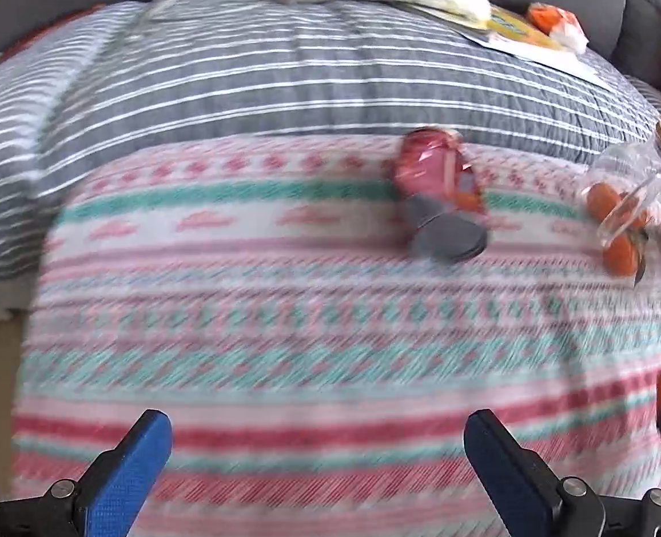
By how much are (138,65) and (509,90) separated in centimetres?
35.2

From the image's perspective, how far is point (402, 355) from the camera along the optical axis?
18.8cm

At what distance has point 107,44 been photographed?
0.365 meters

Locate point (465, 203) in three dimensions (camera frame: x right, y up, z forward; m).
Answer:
(0.082, 0.041, 0.200)

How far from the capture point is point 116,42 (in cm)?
33.8

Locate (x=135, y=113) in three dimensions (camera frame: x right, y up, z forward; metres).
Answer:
(-0.166, 0.141, 0.251)

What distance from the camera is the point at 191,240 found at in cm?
21.5

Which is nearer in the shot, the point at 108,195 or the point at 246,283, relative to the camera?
the point at 246,283

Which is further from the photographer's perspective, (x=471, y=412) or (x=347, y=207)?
(x=347, y=207)

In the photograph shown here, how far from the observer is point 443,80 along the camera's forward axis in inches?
10.67

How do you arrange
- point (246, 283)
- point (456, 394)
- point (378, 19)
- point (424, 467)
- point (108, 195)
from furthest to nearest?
1. point (378, 19)
2. point (108, 195)
3. point (246, 283)
4. point (456, 394)
5. point (424, 467)

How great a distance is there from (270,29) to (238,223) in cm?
21.4

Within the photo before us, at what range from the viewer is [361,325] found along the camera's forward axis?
0.642 ft

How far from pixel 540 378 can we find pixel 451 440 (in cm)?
7.2

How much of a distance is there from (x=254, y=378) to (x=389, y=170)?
174mm

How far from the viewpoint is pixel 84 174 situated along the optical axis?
0.256 metres

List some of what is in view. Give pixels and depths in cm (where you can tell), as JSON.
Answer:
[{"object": "clear glass jar", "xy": [640, 207]}, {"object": "crushed red soda can", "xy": [437, 191], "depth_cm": 20.0}, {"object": "grey striped blanket", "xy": [273, 80], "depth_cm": 26.3}]

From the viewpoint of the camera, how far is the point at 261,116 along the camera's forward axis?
0.271 meters
